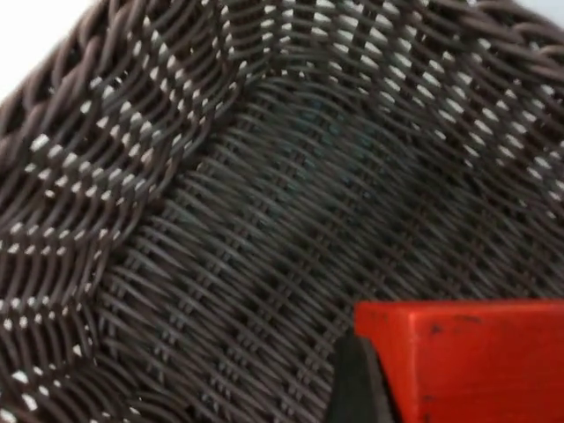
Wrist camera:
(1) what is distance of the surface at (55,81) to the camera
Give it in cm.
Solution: Maybe 14.5 cm.
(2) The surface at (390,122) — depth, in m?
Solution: I'd estimate 0.195 m.
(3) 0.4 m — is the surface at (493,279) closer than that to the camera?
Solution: yes
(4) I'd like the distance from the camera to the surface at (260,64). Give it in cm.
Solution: Roughly 19.6 cm from the viewpoint.
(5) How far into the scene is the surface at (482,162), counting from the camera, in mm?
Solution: 188 mm or so.
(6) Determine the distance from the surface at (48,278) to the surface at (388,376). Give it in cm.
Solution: It's about 11.9 cm.
